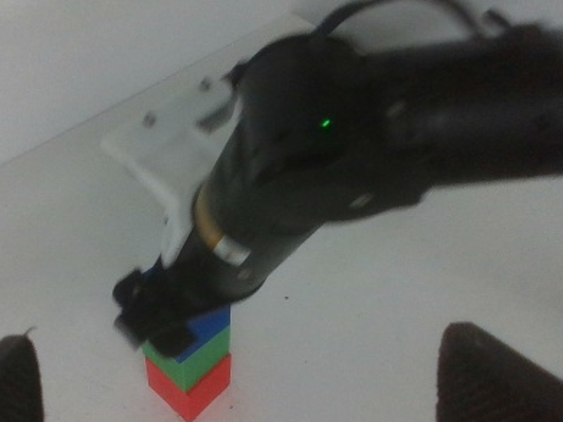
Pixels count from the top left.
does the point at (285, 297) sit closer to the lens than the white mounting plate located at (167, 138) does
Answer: no
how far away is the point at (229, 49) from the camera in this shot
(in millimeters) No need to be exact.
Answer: 914
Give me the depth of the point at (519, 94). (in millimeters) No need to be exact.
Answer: 230
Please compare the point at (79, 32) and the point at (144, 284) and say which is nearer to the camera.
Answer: point at (144, 284)
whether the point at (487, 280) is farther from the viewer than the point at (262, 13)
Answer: no
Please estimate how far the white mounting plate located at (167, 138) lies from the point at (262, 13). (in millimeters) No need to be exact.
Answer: 660
